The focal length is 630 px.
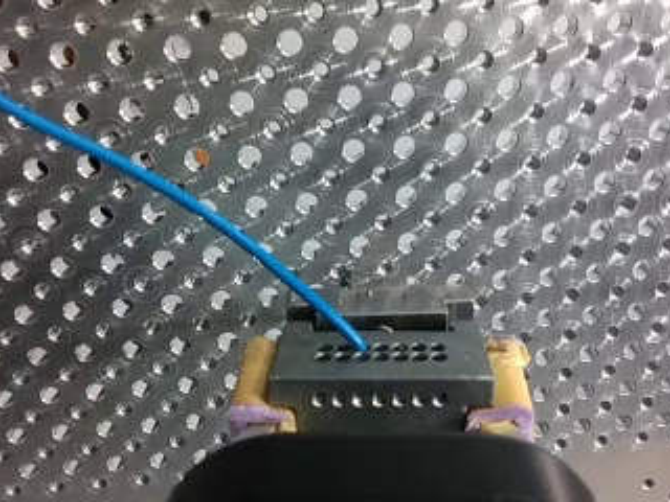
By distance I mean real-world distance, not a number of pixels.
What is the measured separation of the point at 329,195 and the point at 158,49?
0.084 meters

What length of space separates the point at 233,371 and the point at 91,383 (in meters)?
0.061

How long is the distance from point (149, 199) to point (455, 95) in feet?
0.422

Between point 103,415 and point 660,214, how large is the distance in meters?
0.260

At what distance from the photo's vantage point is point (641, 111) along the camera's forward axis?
250 millimetres

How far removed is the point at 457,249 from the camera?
270mm

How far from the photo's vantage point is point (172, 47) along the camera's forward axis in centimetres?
23.9

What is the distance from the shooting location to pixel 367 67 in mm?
242

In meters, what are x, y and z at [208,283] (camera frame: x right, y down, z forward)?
(-0.054, 0.014, 0.273)

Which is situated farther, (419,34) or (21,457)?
(21,457)

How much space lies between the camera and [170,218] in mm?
263

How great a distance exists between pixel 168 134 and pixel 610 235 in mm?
189

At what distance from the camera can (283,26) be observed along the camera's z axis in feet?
0.776

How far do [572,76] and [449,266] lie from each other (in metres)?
0.092

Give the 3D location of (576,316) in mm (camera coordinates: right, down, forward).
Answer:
(111, 30, 283)

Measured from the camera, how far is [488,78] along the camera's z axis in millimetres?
244

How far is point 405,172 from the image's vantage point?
258 millimetres

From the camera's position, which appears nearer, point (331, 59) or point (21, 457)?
point (331, 59)

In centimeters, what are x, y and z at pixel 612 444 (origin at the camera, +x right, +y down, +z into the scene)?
(14.0, 9.8, 30.8)

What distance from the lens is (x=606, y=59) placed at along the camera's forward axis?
0.795 feet
